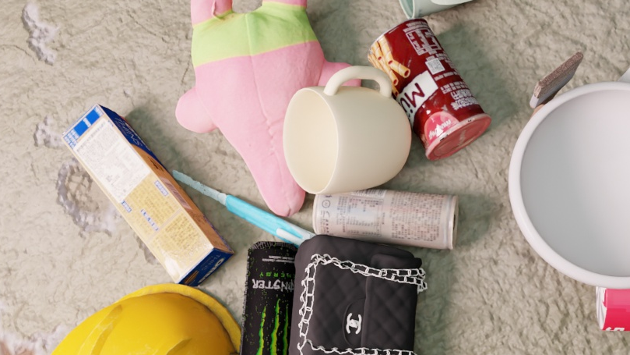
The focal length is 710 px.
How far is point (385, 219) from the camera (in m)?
0.66
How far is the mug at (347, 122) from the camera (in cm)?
66.2
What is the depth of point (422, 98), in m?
0.66
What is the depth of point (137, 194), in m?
0.70
